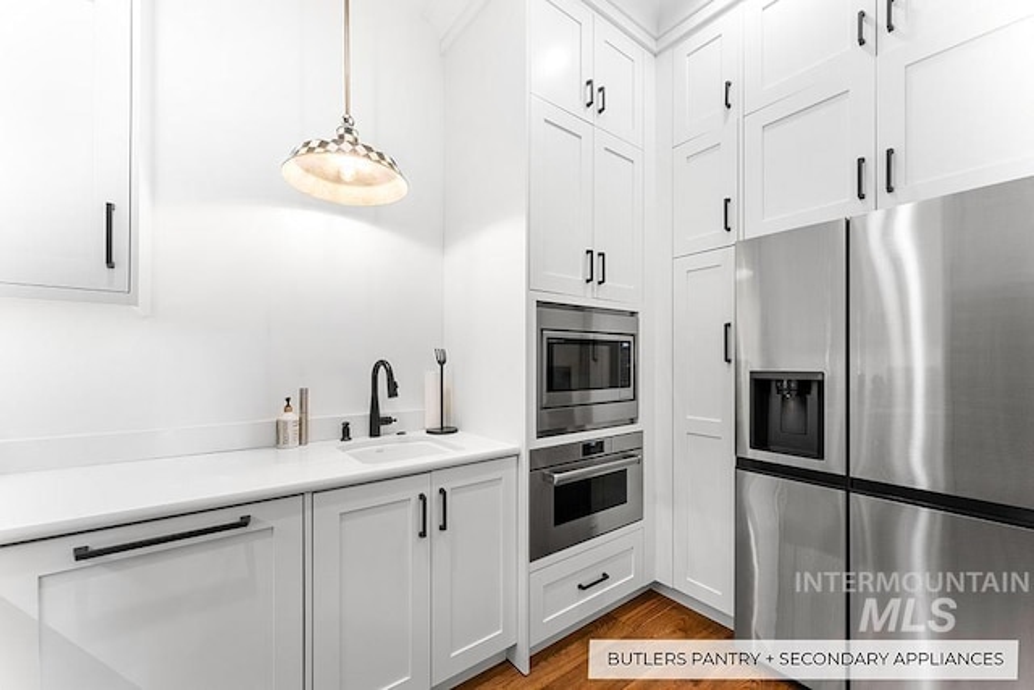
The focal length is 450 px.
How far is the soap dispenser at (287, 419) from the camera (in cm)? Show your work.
Opposite edges: (287, 396), (287, 448)
Actual size ~ 21.2 cm
Apparent size = 448 - 396 = 52 px
Distance from the camera = focal length * actual size / apparent size = 450 * 21.2 / 52 = 183.5 cm
